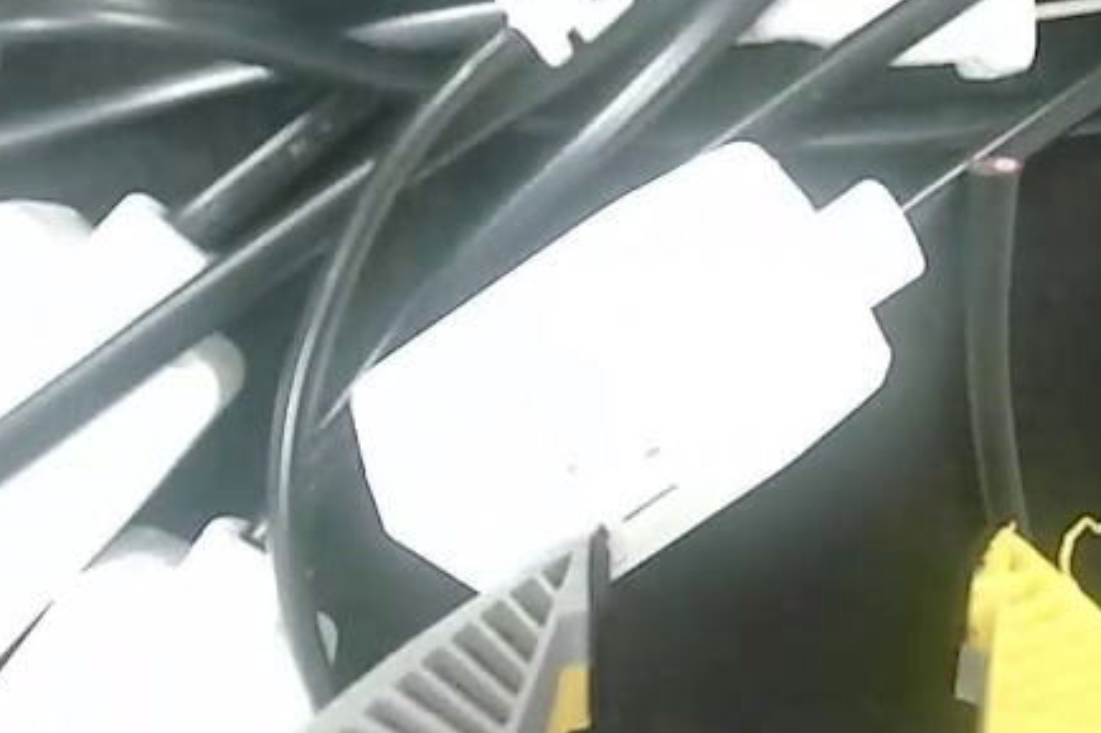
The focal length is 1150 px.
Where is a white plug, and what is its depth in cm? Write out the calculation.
Pixel: (640, 366)
Endpoints: (394, 536), (895, 203)
Apparent span = √((895 − 394)² + (536 − 203)²) = 602 px
Actual span ≈ 6.0 cm
Depth = focal length × actual span ÷ apparent span = 1150 × 6.0 ÷ 602 = 11.5 cm
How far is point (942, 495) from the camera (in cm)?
13.3
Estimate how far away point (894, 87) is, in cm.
11.5
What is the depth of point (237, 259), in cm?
10.6
